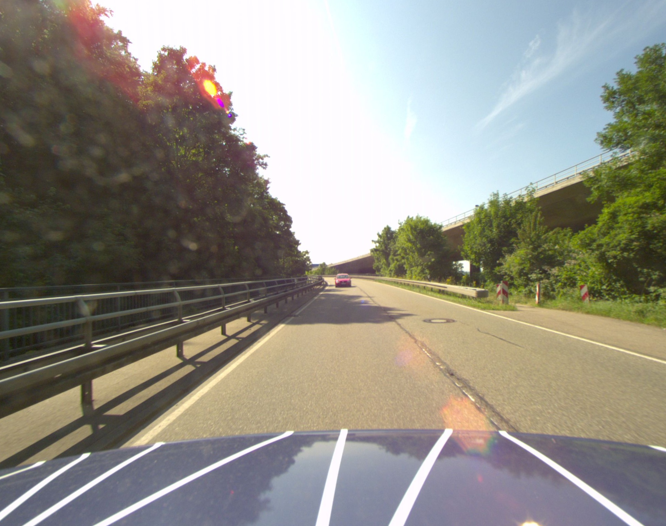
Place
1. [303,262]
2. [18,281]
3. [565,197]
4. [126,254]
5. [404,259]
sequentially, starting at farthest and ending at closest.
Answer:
[303,262], [404,259], [565,197], [126,254], [18,281]

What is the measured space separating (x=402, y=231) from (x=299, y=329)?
34633 mm

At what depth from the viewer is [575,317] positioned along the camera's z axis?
11.7 metres

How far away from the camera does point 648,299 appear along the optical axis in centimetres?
1062

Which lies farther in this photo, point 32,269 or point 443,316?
point 32,269

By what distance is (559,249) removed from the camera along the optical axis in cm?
1762

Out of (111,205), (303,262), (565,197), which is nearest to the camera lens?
(111,205)

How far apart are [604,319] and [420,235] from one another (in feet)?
85.0

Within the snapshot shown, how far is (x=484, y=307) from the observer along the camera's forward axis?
43.6 ft

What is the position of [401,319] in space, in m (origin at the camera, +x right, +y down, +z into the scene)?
(2.46, 2.02, 10.83)

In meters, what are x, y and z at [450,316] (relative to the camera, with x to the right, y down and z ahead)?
(4.45, 2.01, 11.36)

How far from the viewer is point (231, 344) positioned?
719 cm

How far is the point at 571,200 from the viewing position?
3321 centimetres

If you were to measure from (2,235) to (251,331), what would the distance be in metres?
10.2

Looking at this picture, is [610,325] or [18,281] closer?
[610,325]

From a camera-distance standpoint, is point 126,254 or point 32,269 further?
point 126,254

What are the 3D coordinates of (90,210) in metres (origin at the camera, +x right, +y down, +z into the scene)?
(-14.03, -2.99, 18.68)

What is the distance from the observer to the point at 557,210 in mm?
35392

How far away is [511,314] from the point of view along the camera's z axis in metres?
11.7

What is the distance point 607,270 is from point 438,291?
10006mm

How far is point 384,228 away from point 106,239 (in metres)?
43.1

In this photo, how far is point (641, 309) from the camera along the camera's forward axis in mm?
10438

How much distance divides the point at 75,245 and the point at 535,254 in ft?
84.4
